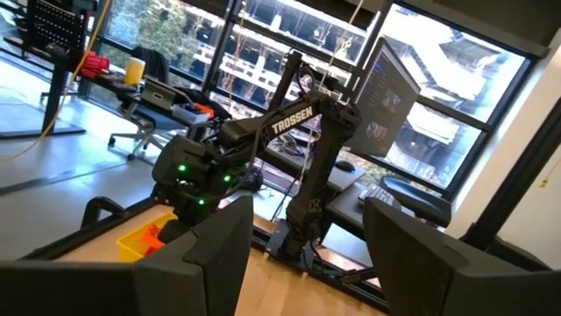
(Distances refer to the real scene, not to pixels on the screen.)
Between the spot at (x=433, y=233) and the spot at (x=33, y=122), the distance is 12 feet.
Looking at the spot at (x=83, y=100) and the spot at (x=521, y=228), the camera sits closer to the spot at (x=521, y=228).
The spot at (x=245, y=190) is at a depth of 11 feet.
